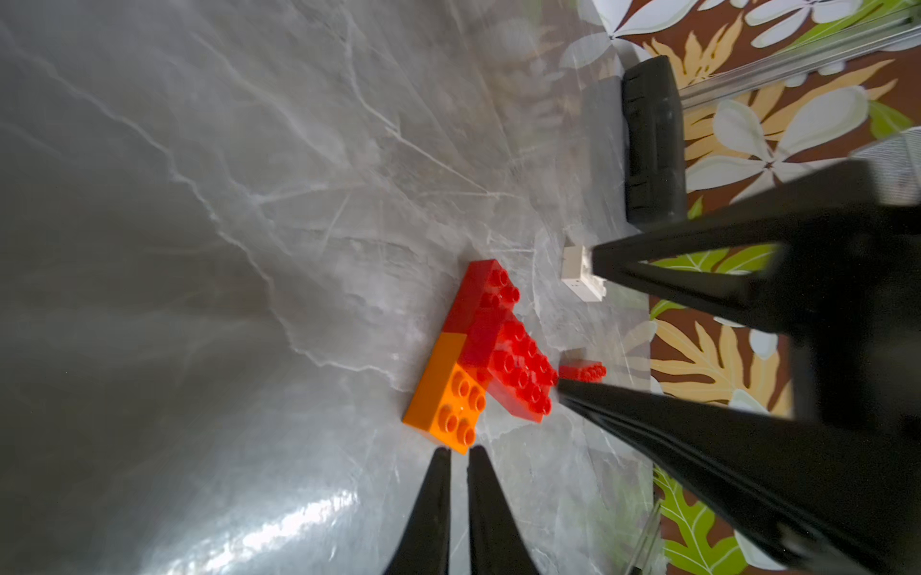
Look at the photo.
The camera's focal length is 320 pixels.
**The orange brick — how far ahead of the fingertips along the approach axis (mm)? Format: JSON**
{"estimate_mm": 54}

